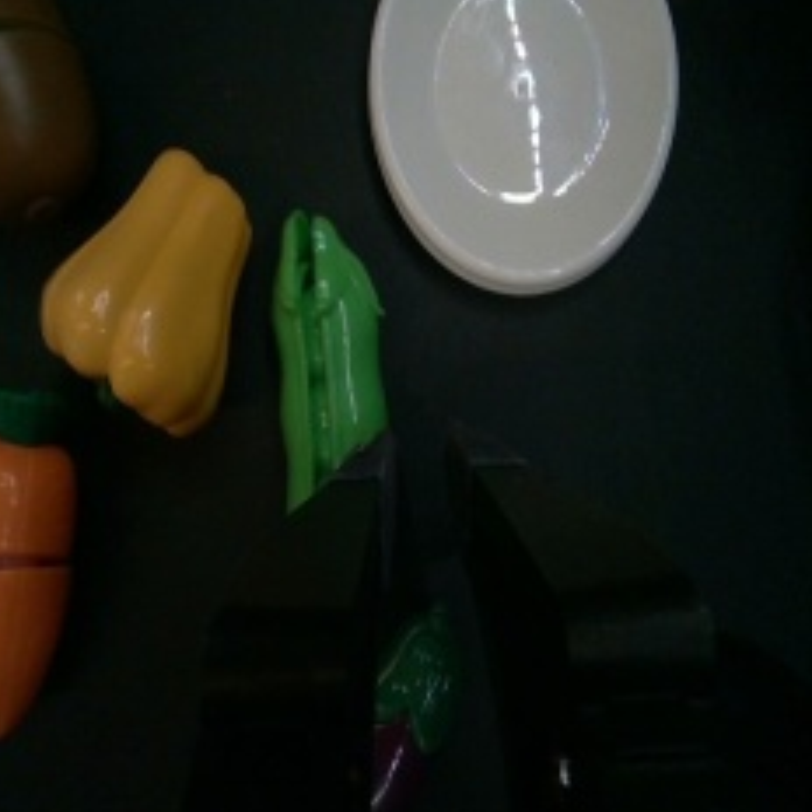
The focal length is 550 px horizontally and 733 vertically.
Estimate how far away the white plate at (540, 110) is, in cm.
19.0
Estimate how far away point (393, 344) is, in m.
0.19
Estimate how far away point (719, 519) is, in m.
0.19
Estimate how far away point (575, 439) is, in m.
0.19
